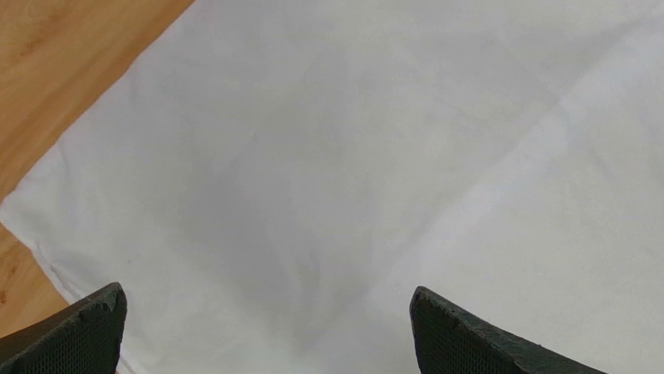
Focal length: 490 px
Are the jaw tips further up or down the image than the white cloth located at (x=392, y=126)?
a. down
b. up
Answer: a. down
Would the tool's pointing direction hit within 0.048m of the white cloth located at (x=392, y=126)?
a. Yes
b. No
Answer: b. No
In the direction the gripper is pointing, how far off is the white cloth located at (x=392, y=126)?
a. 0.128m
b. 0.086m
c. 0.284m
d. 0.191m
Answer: d. 0.191m
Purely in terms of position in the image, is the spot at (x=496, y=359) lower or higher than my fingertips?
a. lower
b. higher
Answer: a. lower
